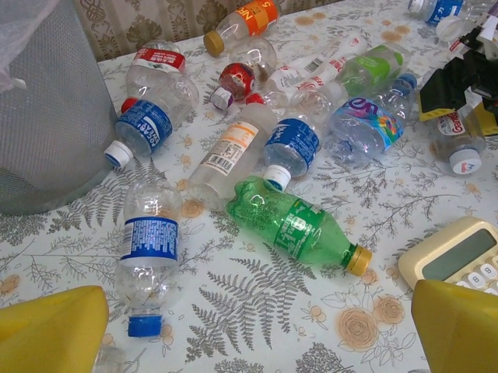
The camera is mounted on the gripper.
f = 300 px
To come in line with the stationary gripper, must the green bottle @ (299,228) move to the left?
Options: No | Yes
Answer: Yes
In the camera image, which side of the white cap @ (465,161) is the hand on: right or left?
Options: left | right
Answer: left
In the picture, do the jaws of the gripper sit to the left or to the right of the blue-capped bottle @ (148,267)?
Options: left | right
Answer: right
Would going 0.2 metres forward take the gripper's fingertips beyond the blue-capped bottle @ (148,267)?
Options: No | Yes
Answer: Yes
Considering only the image's vertical axis, to reach the white cap @ (465,161), which way does the blue-capped bottle @ (148,267) need to move?
Options: up | down
Answer: up
